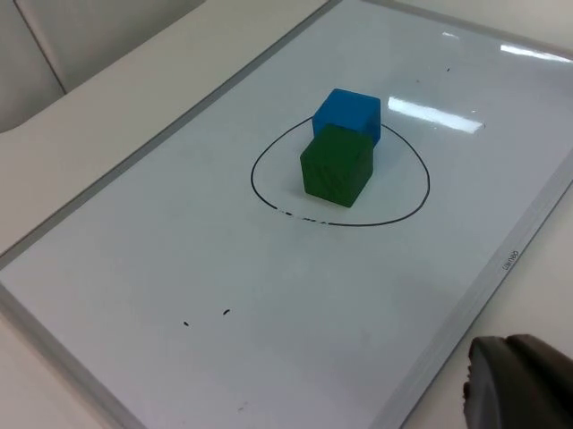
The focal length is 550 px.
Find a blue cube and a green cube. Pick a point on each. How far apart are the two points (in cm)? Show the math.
Blue cube: pixel (351, 111), depth ≈ 51.4 cm
Green cube: pixel (337, 161), depth ≈ 47.6 cm
Offset across the image ≈ 5.4 cm
Depth offset = 51.4 - 47.6 = 3.8 cm
Total distance = sqrt(offset across the image^2 + depth offset^2) = sqrt(5.4^2 + 3.8^2) = 6.6 cm
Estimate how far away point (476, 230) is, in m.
0.473
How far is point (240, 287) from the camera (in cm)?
46.9
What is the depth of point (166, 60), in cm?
72.7
